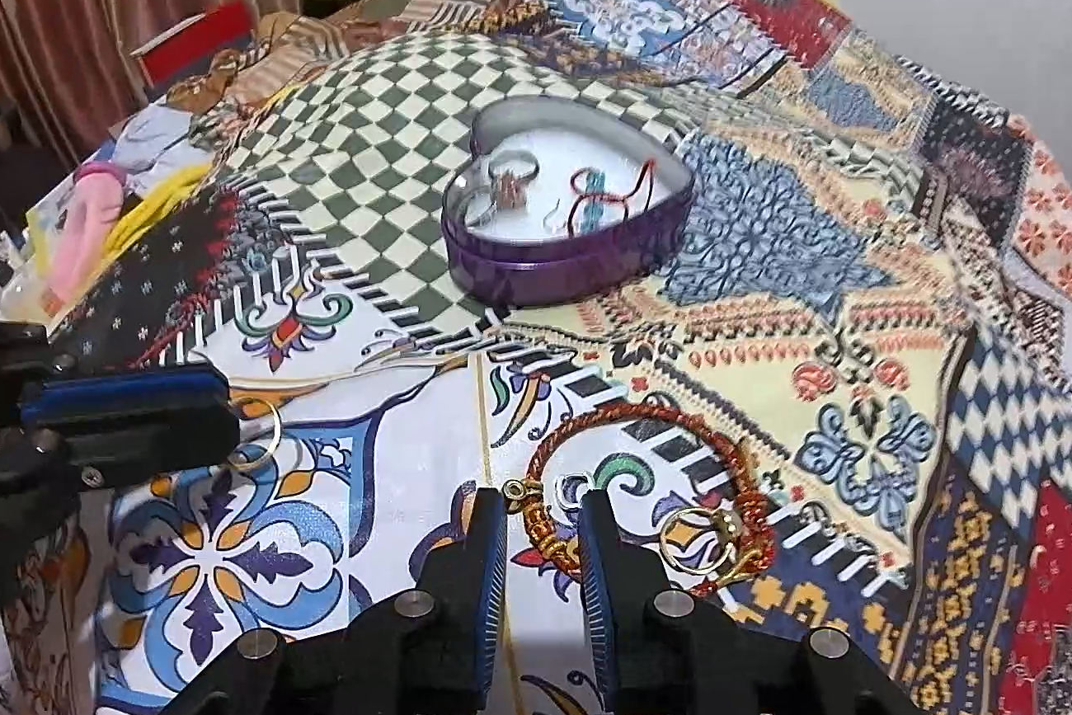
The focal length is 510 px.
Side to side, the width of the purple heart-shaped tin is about nine centimetres.
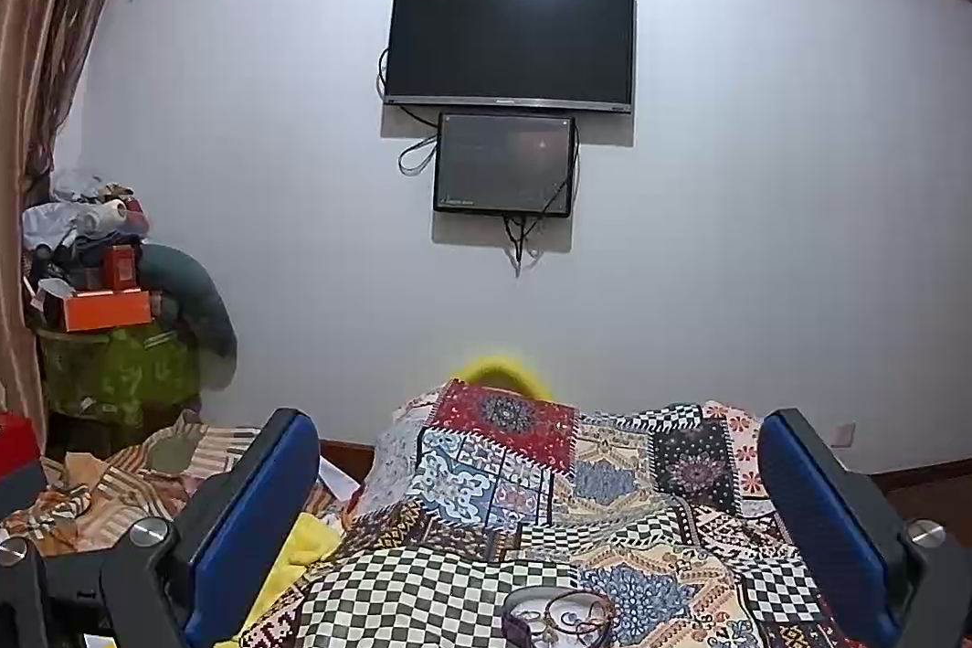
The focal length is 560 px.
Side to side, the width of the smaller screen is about thirty-nine centimetres.
